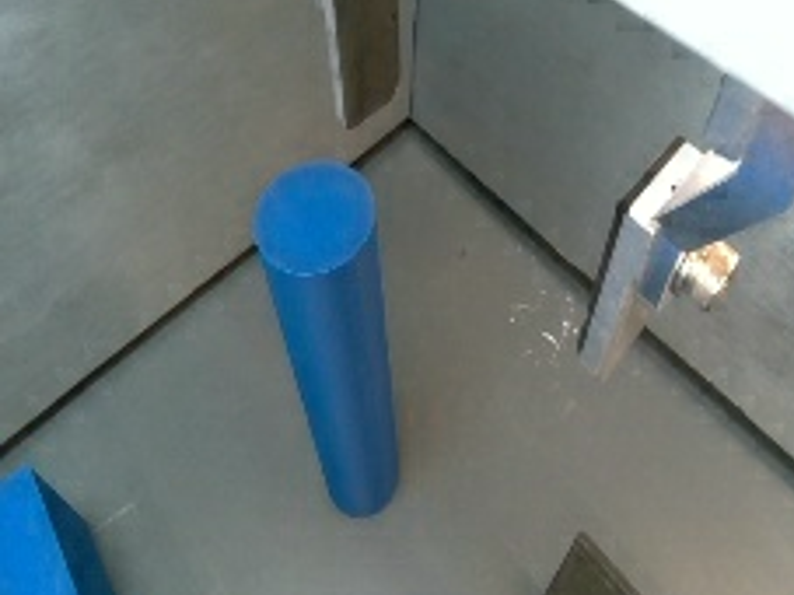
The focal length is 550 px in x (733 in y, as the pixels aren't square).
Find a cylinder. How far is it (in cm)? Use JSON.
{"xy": [327, 337], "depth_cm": 19.2}
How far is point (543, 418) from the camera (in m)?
0.318
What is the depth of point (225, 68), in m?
0.355
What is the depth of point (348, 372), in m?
0.208
